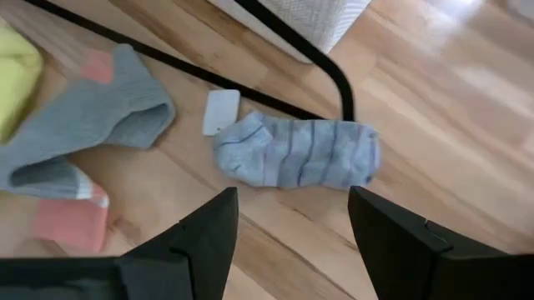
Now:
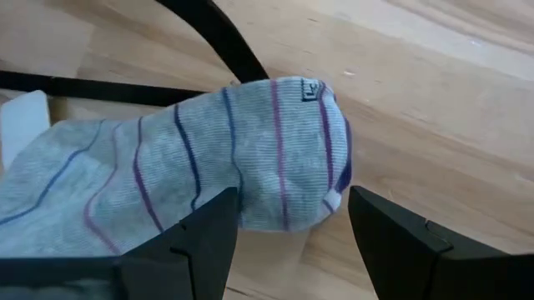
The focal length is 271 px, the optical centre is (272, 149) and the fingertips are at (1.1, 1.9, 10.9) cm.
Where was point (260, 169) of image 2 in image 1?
[344, 158]
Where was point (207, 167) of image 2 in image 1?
[317, 151]
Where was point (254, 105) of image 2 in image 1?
[348, 131]
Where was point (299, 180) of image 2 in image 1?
[357, 167]
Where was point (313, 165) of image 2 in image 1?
[364, 163]
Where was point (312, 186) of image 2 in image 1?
[361, 171]
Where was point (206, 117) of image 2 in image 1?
[325, 130]
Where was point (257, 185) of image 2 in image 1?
[340, 164]
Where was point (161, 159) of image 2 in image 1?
[300, 141]
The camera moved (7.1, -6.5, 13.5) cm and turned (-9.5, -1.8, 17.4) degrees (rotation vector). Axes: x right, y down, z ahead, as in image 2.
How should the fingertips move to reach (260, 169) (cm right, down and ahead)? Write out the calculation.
Match in image 1: (344, 158)
Lens distortion: small
Without the rotation = (344, 158) rotated by (9.5, 1.8, -17.4) degrees = (347, 90)
Parallax in x = 347 - 260 = 87 px
Pixels from centre = 347 - 272 = 75 px
Depth = (focal length * move right - pixels from centre * move ahead) / parallax = (271 * 7.1 - 75 * 13.5) / 87 = (1924.1 - 1012.5) / 87 = 911.6 / 87 = 10.5 cm
Right of the camera = (x - centre x) * depth / focal length = (260 - 272) * 10.5 / 271 = -0.5 cm
Down from the camera = (y - centre y) * depth / focal length = (169 - 149) * 10.5 / 271 = 0.8 cm
From the fingertips = (right, down, depth) - fingertips = (-0.5, 0.8, 10.5) - (1.1, 1.9, 10.9) = (-1.6, -1.1, -0.4) cm
If I closed now, would that point be between the fingertips? maybe
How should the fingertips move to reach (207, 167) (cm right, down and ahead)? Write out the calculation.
Match in image 1: (317, 151)
Lens distortion: small
Without the rotation = (317, 151) rotated by (9.5, 1.8, -17.4) degrees = (318, 91)
Parallax in x = 318 - 207 = 111 px
Pixels from centre = 318 - 272 = 46 px
Depth = (focal length * move right - pixels from centre * move ahead) / parallax = (271 * 7.1 - 46 * 13.5) / 111 = (1924.1 - 621) / 111 = 1303.1 / 111 = 11.7 cm
Right of the camera = (x - centre x) * depth / focal length = (207 - 272) * 11.7 / 271 = -2.8 cm
Down from the camera = (y - centre y) * depth / focal length = (167 - 149) * 11.7 / 271 = 0.8 cm
From the fingertips = (right, down, depth) - fingertips = (-2.8, 0.8, 11.7) - (1.1, 1.9, 10.9) = (-3.9, -1.1, 0.8) cm
If I closed now, would that point be between the fingertips? maybe
